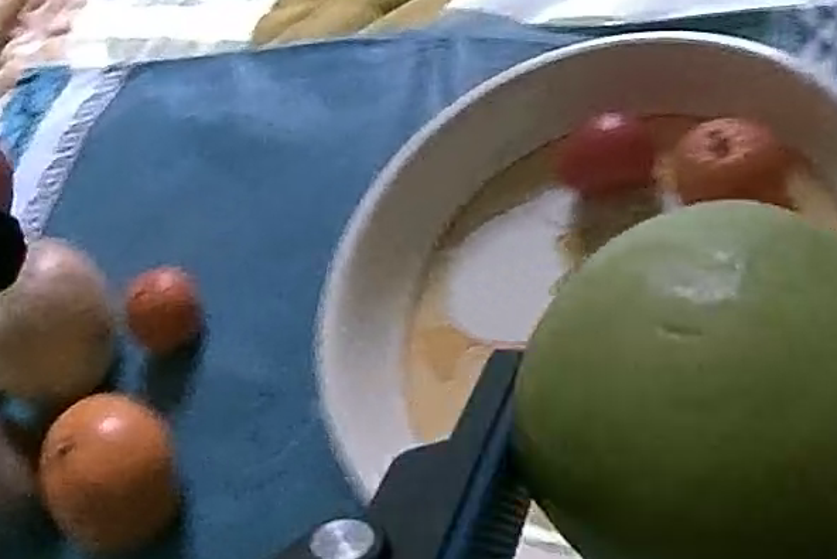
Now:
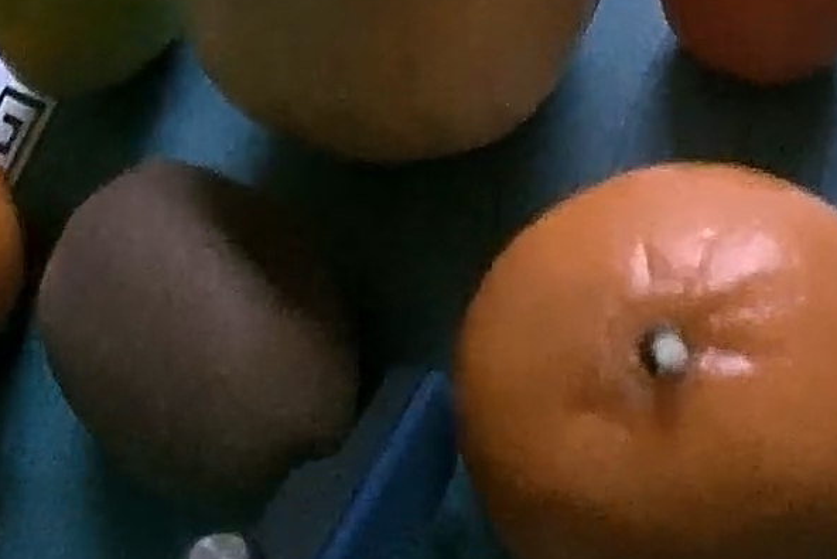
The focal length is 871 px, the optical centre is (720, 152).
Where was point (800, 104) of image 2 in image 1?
[190, 359]
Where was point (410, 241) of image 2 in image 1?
hidden
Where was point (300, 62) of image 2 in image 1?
[11, 377]
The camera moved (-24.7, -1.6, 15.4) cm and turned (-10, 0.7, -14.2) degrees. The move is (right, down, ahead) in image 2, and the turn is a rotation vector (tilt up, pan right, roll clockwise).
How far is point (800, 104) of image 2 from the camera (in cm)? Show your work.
In image 1: (190, 359)
Lens distortion: too large to triangulate
Depth by eye ≈ 15.6 cm
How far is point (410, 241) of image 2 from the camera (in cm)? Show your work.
In image 1: hidden, so can't triangulate
Depth by eye ≈ 14.5 cm
